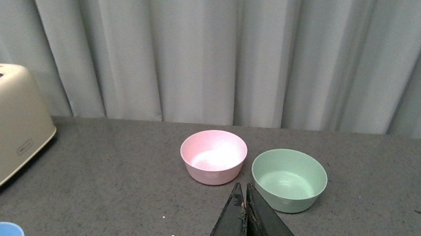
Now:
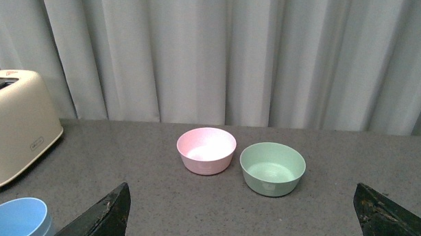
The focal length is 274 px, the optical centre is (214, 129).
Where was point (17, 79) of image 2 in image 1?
[1, 75]
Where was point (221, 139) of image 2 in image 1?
[229, 144]
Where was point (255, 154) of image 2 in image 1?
[268, 162]
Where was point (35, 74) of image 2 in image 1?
[22, 69]
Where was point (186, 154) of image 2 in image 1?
[191, 161]
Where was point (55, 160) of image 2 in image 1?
[47, 164]
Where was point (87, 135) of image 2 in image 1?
[82, 136]
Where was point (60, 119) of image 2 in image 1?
[53, 117]
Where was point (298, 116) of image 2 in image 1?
[314, 117]
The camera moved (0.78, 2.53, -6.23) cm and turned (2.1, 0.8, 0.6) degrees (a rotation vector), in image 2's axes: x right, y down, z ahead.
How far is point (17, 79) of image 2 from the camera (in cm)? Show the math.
In image 1: (1, 75)
Lens distortion: small
Without the rotation = (1, 75) rotated by (-2.1, -0.8, -0.6) degrees = (-4, 87)
Parallax in x = -4 - 17 = -21 px
Pixels from centre = -4 - 214 = -218 px
Depth = (focal length × move right - pixels from centre × move ahead) / parallax = (274 × 0.78 - (-218) × (-6.23)) / (-21) = (213.72 - 1358.14) / (-21) = -1144.42 / (-21) = 54.5 cm
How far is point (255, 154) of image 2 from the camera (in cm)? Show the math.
In image 1: (268, 162)
Lens distortion: small
Without the rotation = (268, 162) rotated by (-2.1, -0.8, -0.6) degrees = (265, 172)
Parallax in y = 172 - 154 = 18 px
Pixels from centre = 172 - 129 = 43 px
Depth = (focal length × move down - pixels from centre × move ahead) / parallax = (274 × 2.53 - 43 × (-6.23)) / 18 = (693.22 - (-267.89)) / 18 = 961.11 / 18 = 53.4 cm
